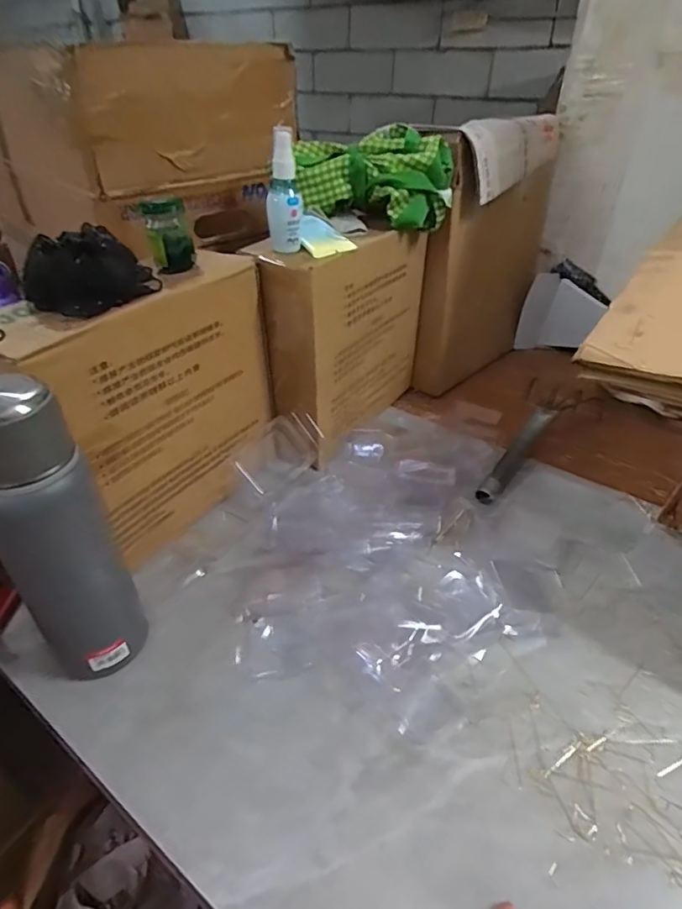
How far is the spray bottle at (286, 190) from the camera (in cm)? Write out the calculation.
Edges: (285, 126), (284, 254)
Actual size ≈ 13.6 cm
Apparent size = √((285 − 284)² + (254 − 126)²) = 128 px
Focal length ≈ 530 px
Distance = focal length × actual size / apparent size = 530 × 13.6 / 128 = 56.3 cm
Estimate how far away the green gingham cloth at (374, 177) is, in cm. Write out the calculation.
Edges: (296, 177), (453, 177)
Actual size ≈ 19.9 cm
Apparent size = 453 − 296 = 157 px
Distance = focal length × actual size / apparent size = 530 × 19.9 / 157 = 67.2 cm
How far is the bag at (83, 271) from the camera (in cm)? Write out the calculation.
Edges: (21, 283), (162, 283)
Actual size ≈ 12.5 cm
Apparent size = 162 − 21 = 141 px
Distance = focal length × actual size / apparent size = 530 × 12.5 / 141 = 47.0 cm
